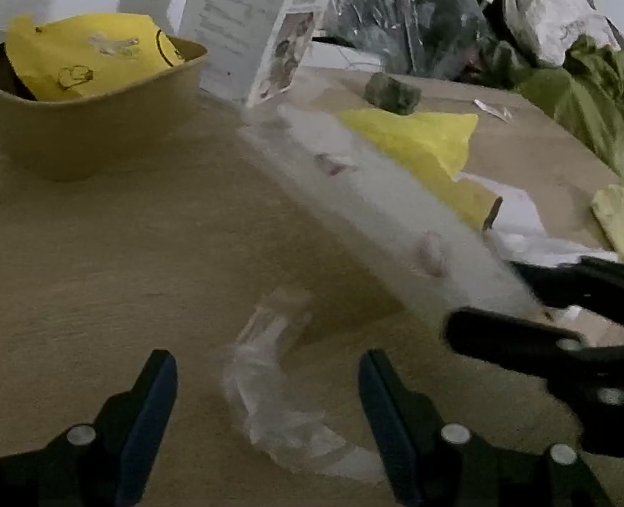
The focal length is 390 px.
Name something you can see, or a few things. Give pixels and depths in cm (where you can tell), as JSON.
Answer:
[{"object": "open white carton", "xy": [252, 22], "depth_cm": 26.5}, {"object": "tan paper bowl", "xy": [94, 117], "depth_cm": 18.1}, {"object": "crumpled clear plastic wrapper", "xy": [277, 396]}]

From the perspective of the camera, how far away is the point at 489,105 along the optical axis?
0.583 meters

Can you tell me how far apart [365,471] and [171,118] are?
0.247m

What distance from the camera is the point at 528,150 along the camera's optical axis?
19.03 inches

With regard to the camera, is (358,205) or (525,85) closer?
(358,205)

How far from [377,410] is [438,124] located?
236mm

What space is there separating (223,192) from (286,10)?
157mm

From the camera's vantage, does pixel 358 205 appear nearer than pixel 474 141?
Yes

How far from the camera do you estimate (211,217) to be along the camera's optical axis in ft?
0.710

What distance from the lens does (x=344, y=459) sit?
0.468 ft

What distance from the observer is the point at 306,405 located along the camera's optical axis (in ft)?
0.510

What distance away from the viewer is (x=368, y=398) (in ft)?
0.347

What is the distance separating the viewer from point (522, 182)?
0.396 metres

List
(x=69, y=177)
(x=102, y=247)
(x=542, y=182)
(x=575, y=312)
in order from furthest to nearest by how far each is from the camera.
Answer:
(x=542, y=182), (x=575, y=312), (x=69, y=177), (x=102, y=247)

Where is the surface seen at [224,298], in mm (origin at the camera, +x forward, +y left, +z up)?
(181, 41, -21)

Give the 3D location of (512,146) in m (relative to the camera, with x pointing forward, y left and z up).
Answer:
(0.468, -0.277, 0.144)

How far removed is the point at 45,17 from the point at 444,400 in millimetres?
580

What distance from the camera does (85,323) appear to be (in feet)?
0.484
